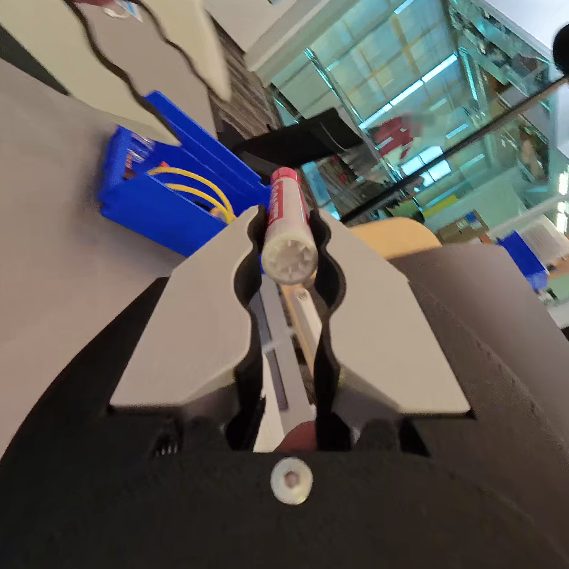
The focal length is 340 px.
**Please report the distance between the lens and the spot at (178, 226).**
473 millimeters

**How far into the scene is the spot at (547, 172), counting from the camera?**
4316 millimeters

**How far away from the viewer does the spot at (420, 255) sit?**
457 millimeters

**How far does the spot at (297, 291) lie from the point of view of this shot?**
383 millimeters

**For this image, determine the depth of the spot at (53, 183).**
406 millimeters

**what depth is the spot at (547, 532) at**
52 millimeters

